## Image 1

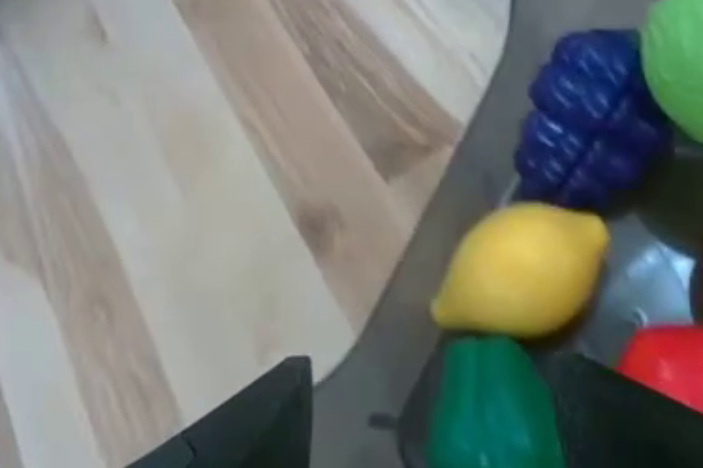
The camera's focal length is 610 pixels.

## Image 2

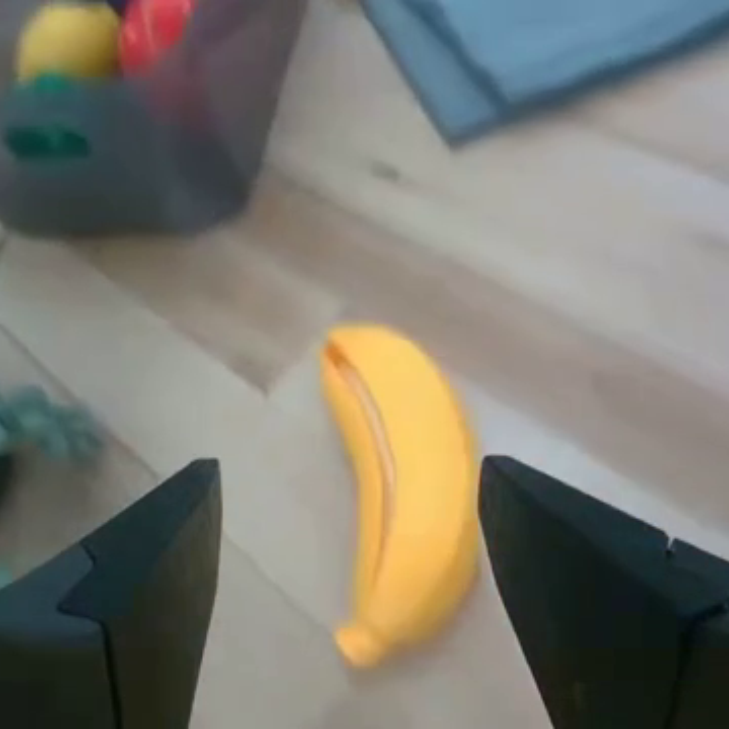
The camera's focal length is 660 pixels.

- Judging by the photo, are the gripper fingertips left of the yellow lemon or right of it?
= right
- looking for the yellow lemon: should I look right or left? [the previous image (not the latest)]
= right
